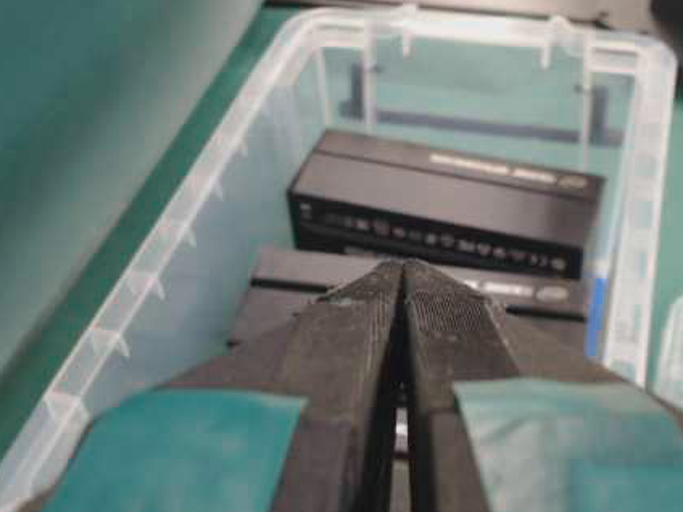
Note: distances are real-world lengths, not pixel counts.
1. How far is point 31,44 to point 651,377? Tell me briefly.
Straight line: 15.4 inches.
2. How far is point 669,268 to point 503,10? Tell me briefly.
Straight line: 12.5 inches.
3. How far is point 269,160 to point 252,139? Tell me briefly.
Straight line: 0.9 inches.
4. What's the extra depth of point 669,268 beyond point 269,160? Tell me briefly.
Around 4.6 inches deeper.
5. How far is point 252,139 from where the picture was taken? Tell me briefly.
It's about 18.4 inches away.
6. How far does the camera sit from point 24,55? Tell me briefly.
Close to 22.9 inches.
